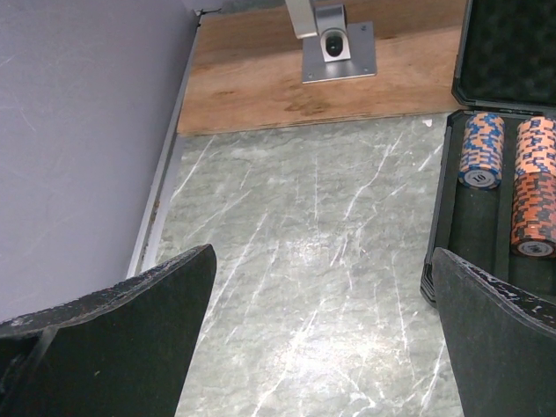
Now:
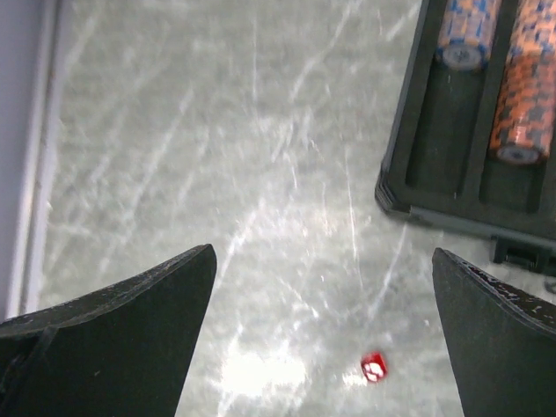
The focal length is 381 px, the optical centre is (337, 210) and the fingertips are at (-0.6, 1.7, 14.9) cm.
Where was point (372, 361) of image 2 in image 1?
out of view
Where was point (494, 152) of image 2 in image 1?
[516, 247]
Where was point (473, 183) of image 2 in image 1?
[502, 272]
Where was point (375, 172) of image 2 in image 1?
[418, 273]
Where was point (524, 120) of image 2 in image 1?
[535, 221]
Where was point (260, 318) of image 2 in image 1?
[321, 409]
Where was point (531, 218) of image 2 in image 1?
out of view
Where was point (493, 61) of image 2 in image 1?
[504, 181]
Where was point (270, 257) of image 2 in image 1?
[329, 349]
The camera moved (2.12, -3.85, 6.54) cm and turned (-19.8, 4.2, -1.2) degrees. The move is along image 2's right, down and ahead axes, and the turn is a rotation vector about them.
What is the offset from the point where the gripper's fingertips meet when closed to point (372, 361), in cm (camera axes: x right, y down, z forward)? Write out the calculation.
In image 1: out of view, so can't triangulate
Estimated depth ≈ 31.1 cm
Right of the camera = (x - centre x) × depth / focal length = (372 - 337) × 31.1 / 381 = 2.9 cm
Down from the camera = (y - centre y) × depth / focal length = (361 - 210) × 31.1 / 381 = 12.3 cm
Offset = (right, down, depth) - fingertips = (2.9, 12.3, 31.1) - (-0.6, 1.7, 14.9) = (3.5, 10.6, 16.2) cm
If I closed now, would that point be between the fingertips? no
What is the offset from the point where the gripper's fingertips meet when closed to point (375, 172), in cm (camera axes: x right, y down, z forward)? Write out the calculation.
In image 1: (418, 273)
Lens distortion: small
Corrected for the turn = (418, 273) rotated by (19.8, -4.2, 1.2) degrees = (389, 141)
Disparity in y = 141 - 172 = -31 px
Pixels from centre = 141 - 210 = -69 px
Depth = (focal length × move down - pixels from centre × move ahead) / disparity = (381 × (-3.85) - (-69) × 6.54) / (-31) = (-1466.85 - (-451.26)) / (-31) = -1015.59 / (-31) = 32.8 cm
Right of the camera = (x - centre x) × depth / focal length = (375 - 337) × 32.8 / 381 = 3.3 cm
Down from the camera = (y - centre y) × depth / focal length = (172 - 210) × 32.8 / 381 = -3.3 cm
Offset = (right, down, depth) - fingertips = (3.3, -3.3, 32.8) - (-0.6, 1.7, 14.9) = (3.9, -5.0, 17.9) cm
If I closed now, would that point be between the fingertips? no
